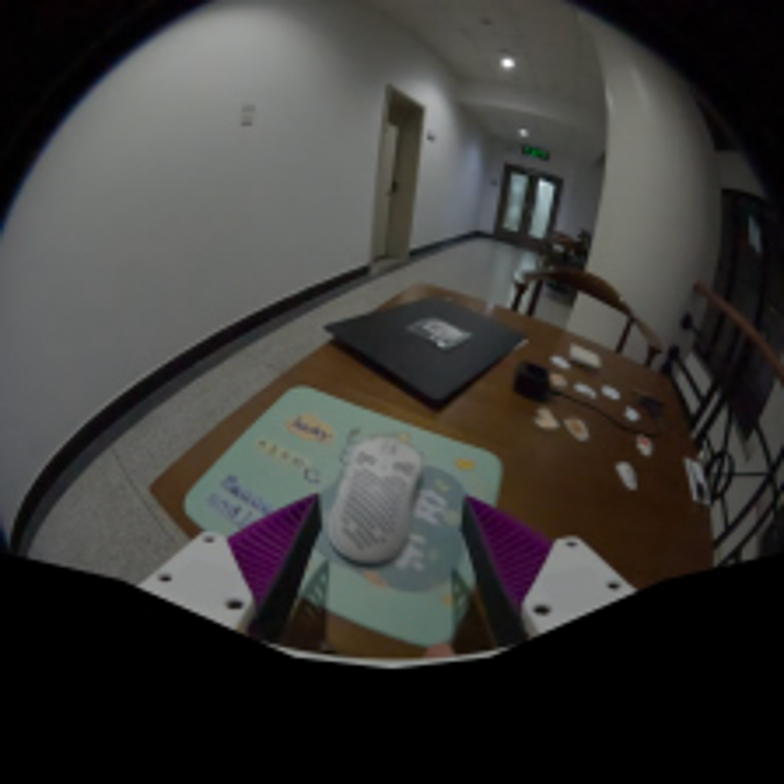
(1) From this photo, how wide is the white mouse @ <369, 519> (centimeters)?
Solution: 5.6 centimetres
